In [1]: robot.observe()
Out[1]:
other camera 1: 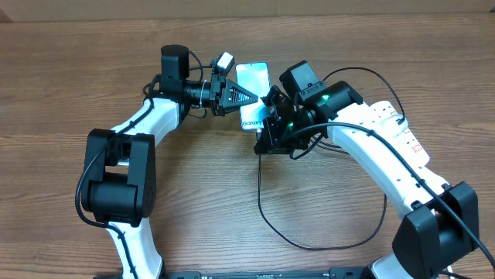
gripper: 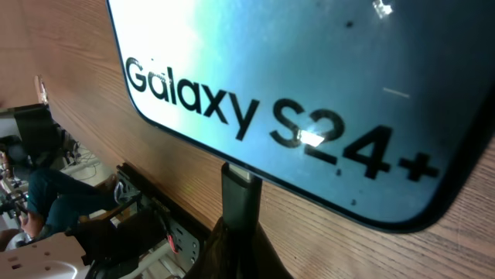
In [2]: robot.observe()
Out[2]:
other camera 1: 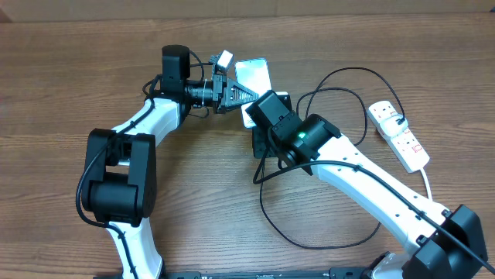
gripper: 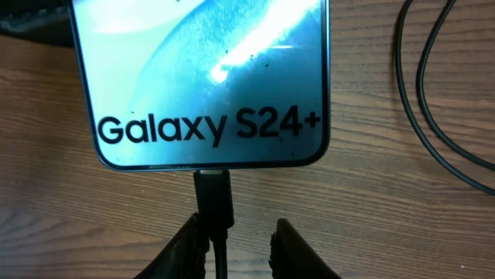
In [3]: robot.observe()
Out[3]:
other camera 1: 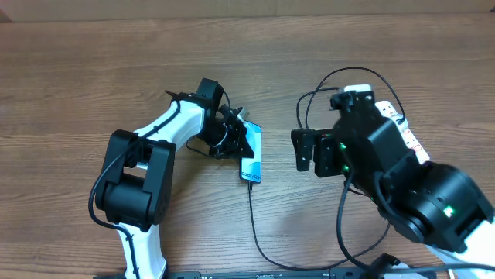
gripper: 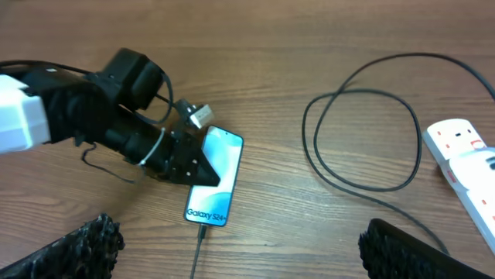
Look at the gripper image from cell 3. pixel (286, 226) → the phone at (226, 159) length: 15 centimeters.
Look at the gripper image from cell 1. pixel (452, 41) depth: 3 centimeters.
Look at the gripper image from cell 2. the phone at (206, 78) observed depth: 7 centimeters.
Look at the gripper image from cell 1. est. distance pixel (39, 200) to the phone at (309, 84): 219 centimeters.
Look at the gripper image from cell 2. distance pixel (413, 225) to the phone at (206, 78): 24 centimeters.
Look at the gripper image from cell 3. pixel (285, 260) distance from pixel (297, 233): 4 centimeters.
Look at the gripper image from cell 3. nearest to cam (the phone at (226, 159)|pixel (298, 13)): The phone at (226, 159).
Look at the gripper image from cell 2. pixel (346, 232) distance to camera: 23 centimeters.
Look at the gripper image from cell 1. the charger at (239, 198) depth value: 8 centimeters.
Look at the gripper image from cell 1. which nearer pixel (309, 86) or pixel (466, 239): Pixel (309, 86).
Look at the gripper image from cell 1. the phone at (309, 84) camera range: 4 centimeters.
